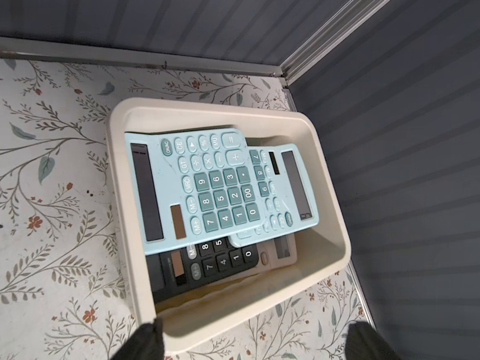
> How much approach distance remains between the fingertips and the storage box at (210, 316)?
roughly 11.4 cm
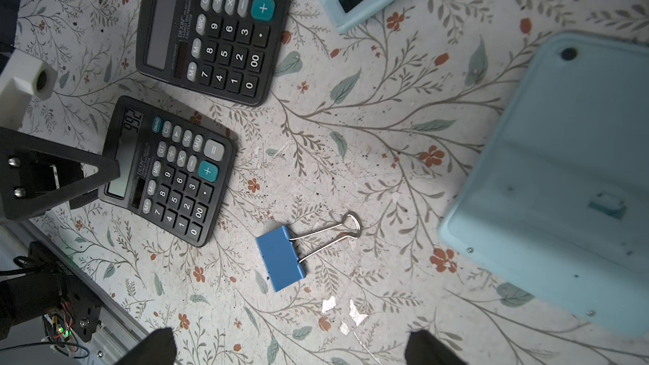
> How much approach distance remains between the fingertips and the light blue calculator at (351, 3)?
roughly 16.2 cm
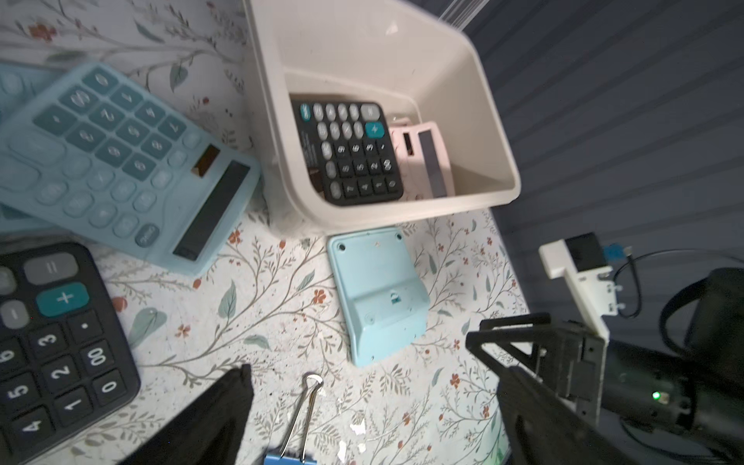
> How much approach distance remains between the fingertips and the blue binder clip?
roughly 11.1 cm
